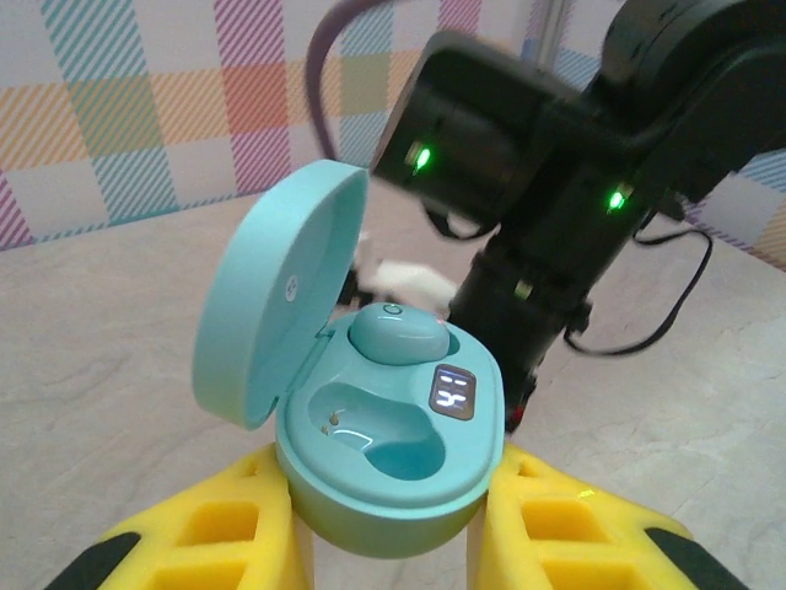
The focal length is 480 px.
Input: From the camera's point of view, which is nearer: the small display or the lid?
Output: The lid.
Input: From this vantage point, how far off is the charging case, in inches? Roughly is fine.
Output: About 3 inches.
